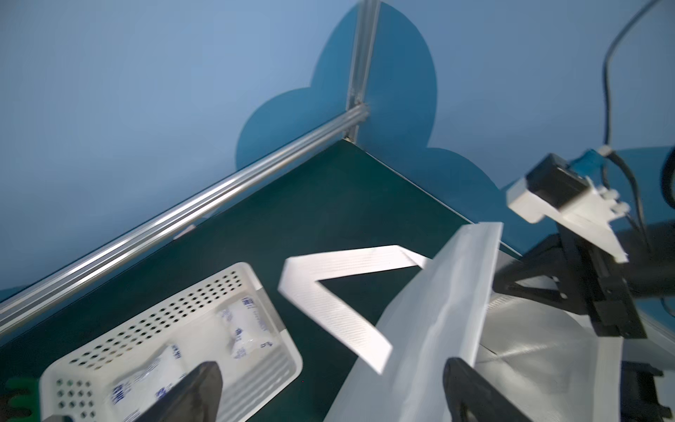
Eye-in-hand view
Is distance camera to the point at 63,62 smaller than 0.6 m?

yes

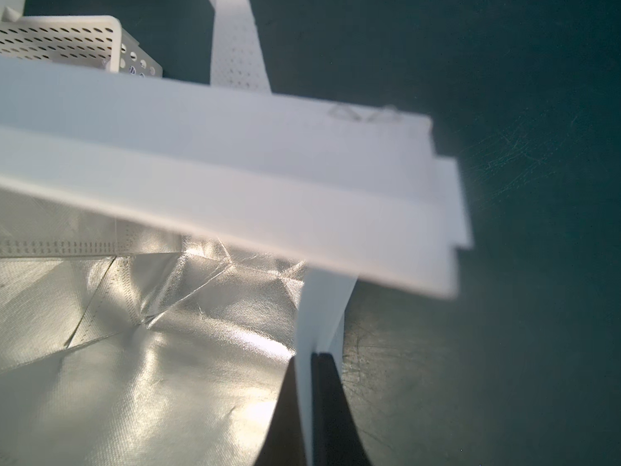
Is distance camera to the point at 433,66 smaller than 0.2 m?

no

